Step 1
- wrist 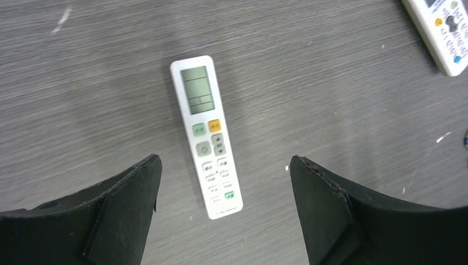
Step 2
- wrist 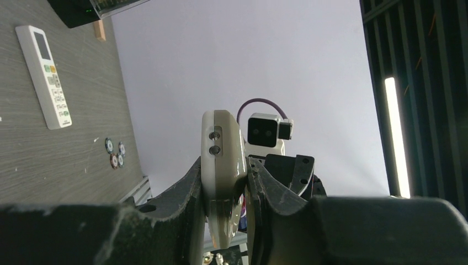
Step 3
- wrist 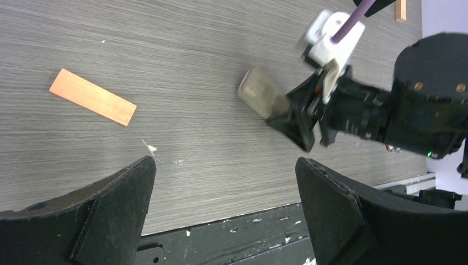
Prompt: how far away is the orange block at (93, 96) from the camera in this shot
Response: 238 mm

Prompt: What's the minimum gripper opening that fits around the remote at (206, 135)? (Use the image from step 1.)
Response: 36 mm

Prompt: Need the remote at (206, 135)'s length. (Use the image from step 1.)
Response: 149 mm

